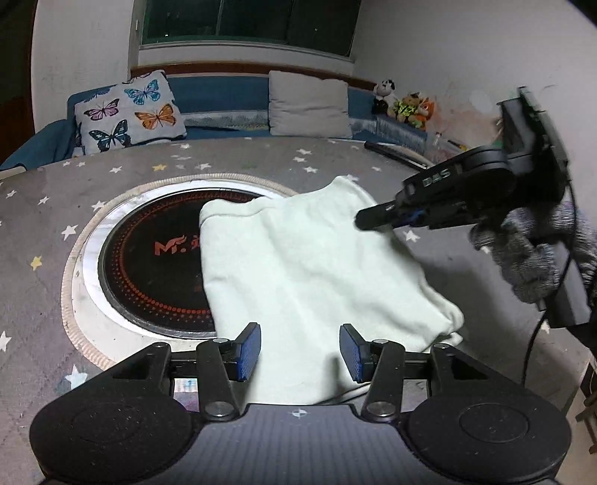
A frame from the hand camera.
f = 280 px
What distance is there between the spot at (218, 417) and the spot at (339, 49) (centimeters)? about 317.2 cm
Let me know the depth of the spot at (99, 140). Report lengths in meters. about 1.039 m
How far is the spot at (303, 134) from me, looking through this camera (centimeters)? about 168.5 cm
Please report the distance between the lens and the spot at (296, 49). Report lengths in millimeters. about 2028 mm
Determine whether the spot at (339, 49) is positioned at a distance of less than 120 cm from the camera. no
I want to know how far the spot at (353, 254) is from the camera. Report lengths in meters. about 0.230 m
